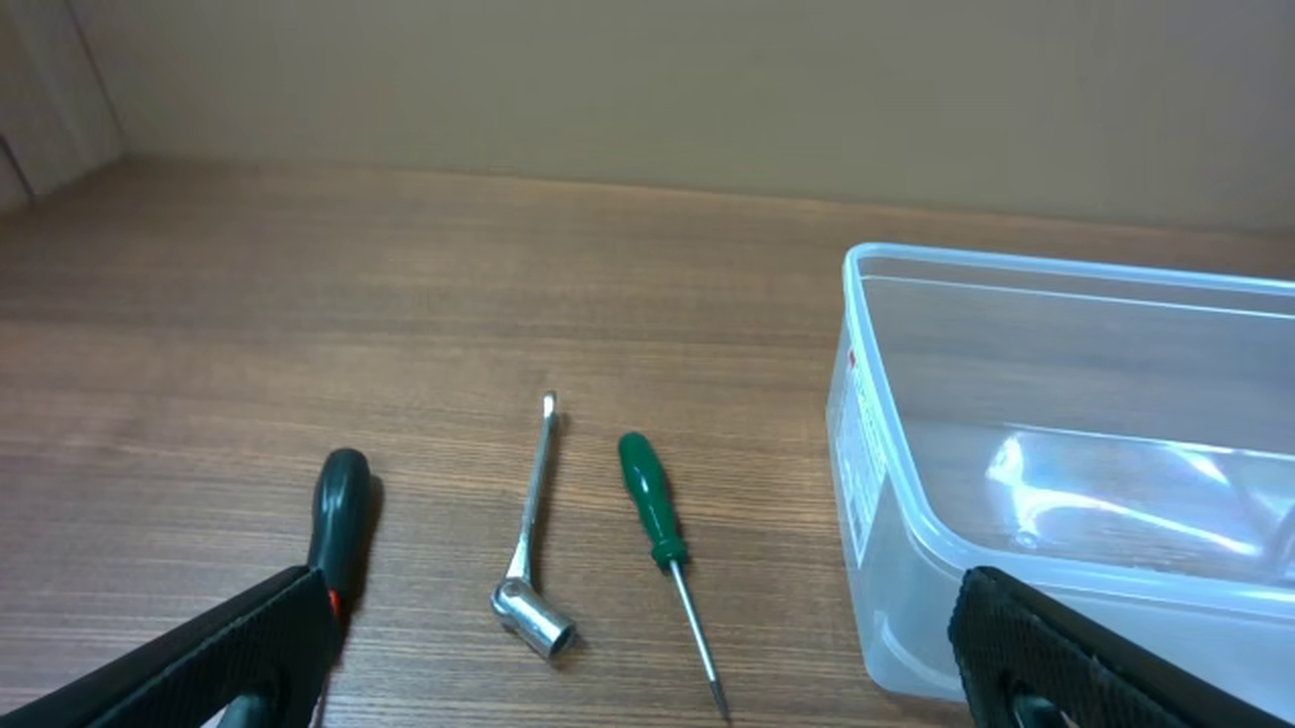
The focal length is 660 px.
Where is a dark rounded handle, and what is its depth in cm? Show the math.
Position in the image: (344, 488)
Endpoints: (315, 520), (367, 528)
Size in pixels = √((367 - 315)² + (528 - 520)²) = 53 px
Physical size ≈ 2.1 cm
Distance = focal length × physical size / size in pixels = 660 × 2.1 / 53 = 26.2 cm
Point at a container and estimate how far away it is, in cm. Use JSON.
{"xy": [1063, 395], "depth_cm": 33.2}
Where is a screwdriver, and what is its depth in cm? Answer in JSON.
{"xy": [640, 466], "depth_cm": 31.0}
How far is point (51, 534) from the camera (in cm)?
27.8
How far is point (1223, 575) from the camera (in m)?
0.291
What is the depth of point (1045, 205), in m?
0.590
